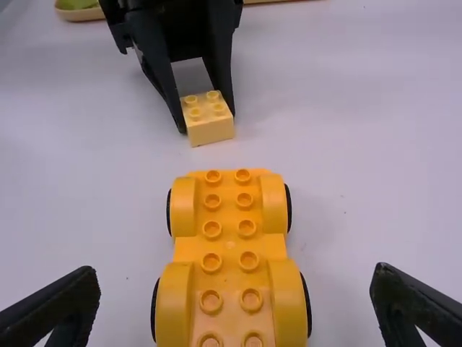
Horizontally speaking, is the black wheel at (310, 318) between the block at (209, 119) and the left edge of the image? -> no
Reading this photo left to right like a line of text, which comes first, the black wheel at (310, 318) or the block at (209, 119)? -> the block
